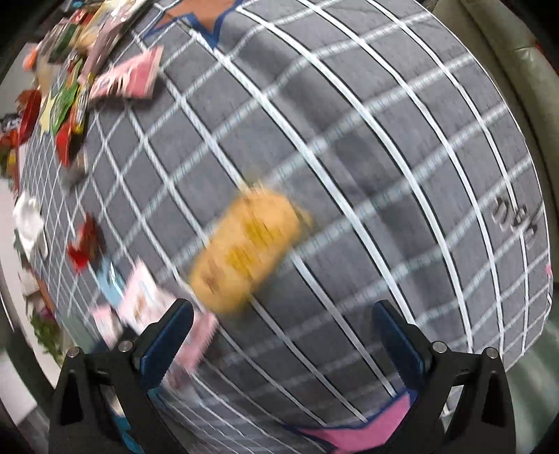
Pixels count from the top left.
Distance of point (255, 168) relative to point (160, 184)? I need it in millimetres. Approx. 73 millimetres.
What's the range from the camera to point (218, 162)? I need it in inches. Approx. 4.9 inches.
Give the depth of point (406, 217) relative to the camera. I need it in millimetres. Approx. 110 millimetres.
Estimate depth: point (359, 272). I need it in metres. Approx. 0.123 metres.
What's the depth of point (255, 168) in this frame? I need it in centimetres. Approx. 12.1 centimetres.
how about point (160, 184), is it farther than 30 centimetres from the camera No.
